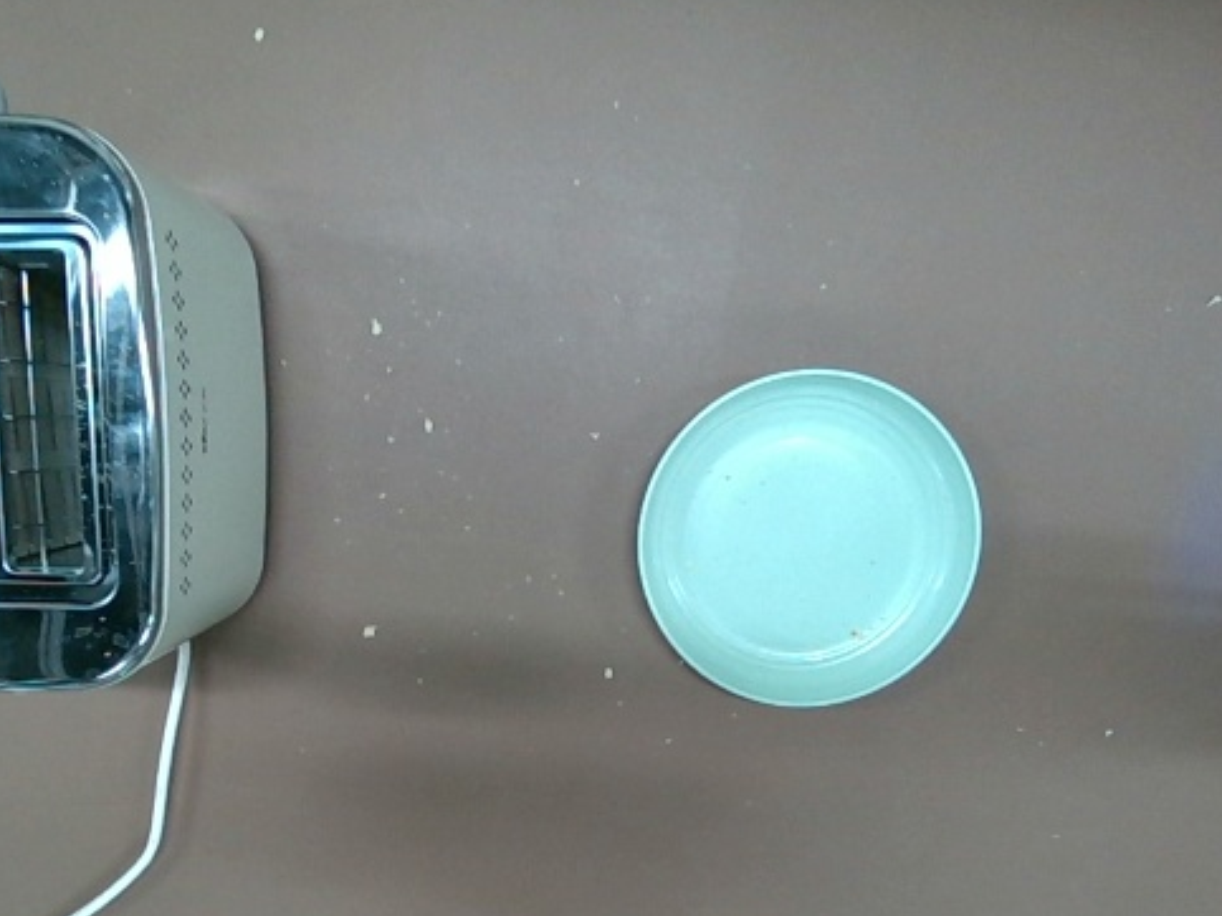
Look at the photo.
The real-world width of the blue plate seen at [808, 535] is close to 0.198 m.
